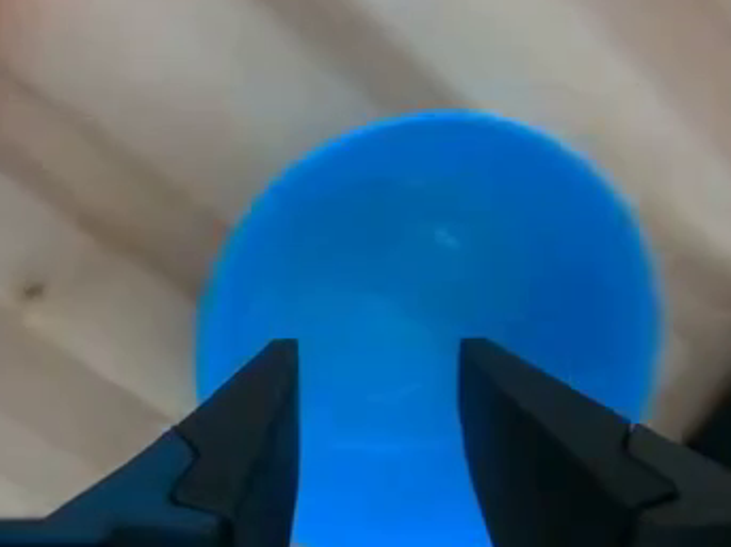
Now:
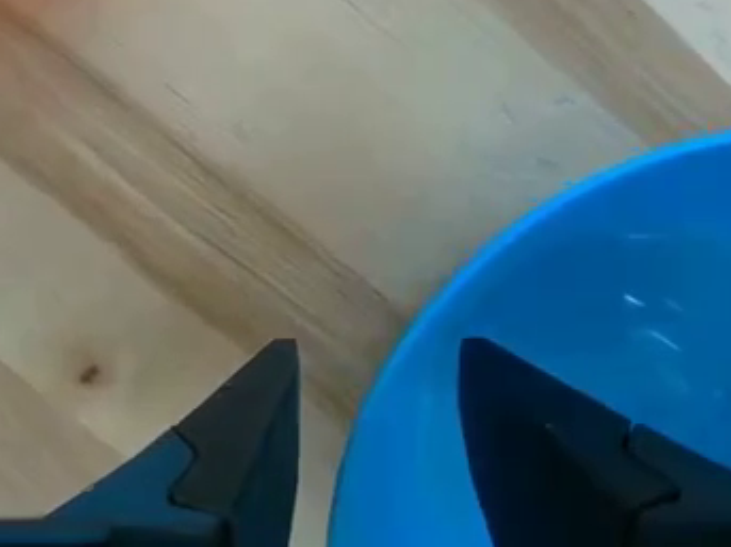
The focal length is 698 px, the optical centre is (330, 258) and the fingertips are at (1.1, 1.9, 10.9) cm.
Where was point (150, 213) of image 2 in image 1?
[67, 174]
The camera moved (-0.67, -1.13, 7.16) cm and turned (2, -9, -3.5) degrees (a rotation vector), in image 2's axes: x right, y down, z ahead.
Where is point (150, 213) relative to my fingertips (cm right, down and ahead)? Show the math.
Match in image 1: (67, 174)
Lens distortion: small
Corrected for the turn = (67, 174) rotated by (-2, 9, 3.5) degrees = (191, 190)
Parallax in x = 191 - 150 = 41 px
Pixels from centre = 191 - 330 = -139 px
Depth = (focal length * move right - pixels from centre * move ahead) / parallax = (698 * (-0.67) - (-139) * 7.16) / 41 = (-467.66 - (-995.24)) / 41 = 527.58 / 41 = 12.9 cm
Right of the camera = (x - centre x) * depth / focal length = (150 - 330) * 12.9 / 698 = -3.3 cm
Down from the camera = (y - centre y) * depth / focal length = (213 - 258) * 12.9 / 698 = -0.8 cm
Offset = (right, down, depth) - fingertips = (-3.3, -0.8, 12.9) - (1.1, 1.9, 10.9) = (-4.4, -2.7, 2.0) cm
If I closed now, would that point be between the fingertips? no
